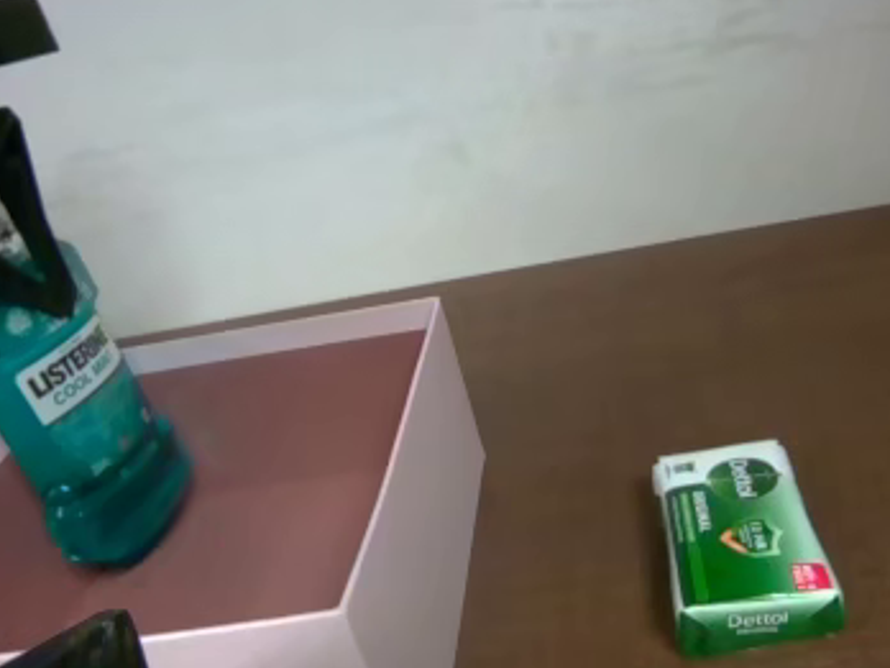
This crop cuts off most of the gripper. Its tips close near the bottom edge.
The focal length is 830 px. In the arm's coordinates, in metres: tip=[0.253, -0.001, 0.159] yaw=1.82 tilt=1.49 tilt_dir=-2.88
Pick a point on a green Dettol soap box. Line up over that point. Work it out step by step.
Green Dettol soap box: pixel (750, 548)
Going straight down, the gripper lands: below the picture
Offset right in the picture ≈ 0.047 m
Offset up in the picture ≈ 0.162 m
Picture right, in the arm's axes = (cos(yaw), sin(yaw)) = (cos(1.82), sin(1.82)) = (-0.247, 0.969)
Picture up, in the arm's axes = (-sin(yaw), cos(yaw)) = (-0.969, -0.247)
Move = offset right × picture right + offset up × picture up = 0.047 × (-0.247, 0.969) + 0.162 × (-0.969, -0.247) = (-0.169, 0.006) m
Target = tip + move = (0.253, -0.001) + (-0.169, 0.006) = (0.084, 0.005) m
Distance to move = √((-0.169)² + 0.006²) = 0.169 m
Lined up to begin with (within 0.02 m)? 0.169 ≥ 0.02, so no
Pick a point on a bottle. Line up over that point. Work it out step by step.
Bottle: pixel (80, 428)
Going straight down, the gripper lands: below the picture
Offset right in the picture ≈ -0.214 m
Offset up in the picture ≈ 0.218 m
Picture right, in the arm's axes = (cos(yaw), sin(yaw)) = (cos(1.82), sin(1.82)) = (-0.247, 0.969)
Picture up, in the arm's axes = (-sin(yaw), cos(yaw)) = (-0.969, -0.247)
Move = offset right × picture right + offset up × picture up = -0.214 × (-0.247, 0.969) + 0.218 × (-0.969, -0.247) = (-0.158, -0.261) m
Target = tip + move = (0.253, -0.001) + (-0.158, -0.261) = (0.095, -0.262) m
Distance to move = √((-0.158)² + (-0.261)²) = 0.305 m
Lined up to begin with (within 0.02 m)? 0.305 ≥ 0.02, so no
